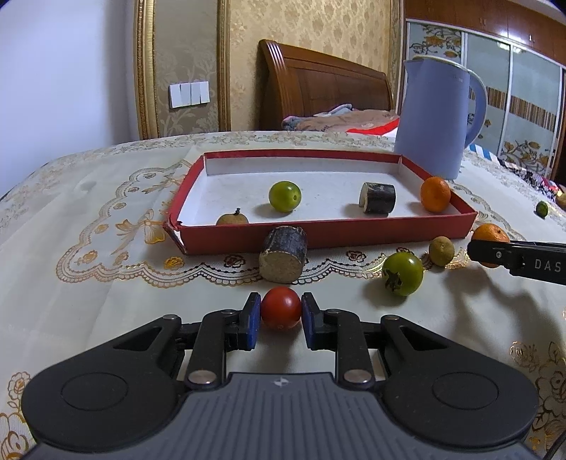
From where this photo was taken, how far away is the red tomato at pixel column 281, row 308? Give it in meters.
It's about 0.139 m away.
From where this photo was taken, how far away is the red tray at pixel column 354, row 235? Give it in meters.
It's about 0.230 m away.
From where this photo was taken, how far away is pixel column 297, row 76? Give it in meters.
It's about 1.215 m away.
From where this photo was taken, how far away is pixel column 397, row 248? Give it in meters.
It's about 0.241 m away.
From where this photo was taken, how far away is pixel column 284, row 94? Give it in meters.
It's about 1.144 m away.
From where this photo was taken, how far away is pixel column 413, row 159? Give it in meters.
It's about 0.447 m away.
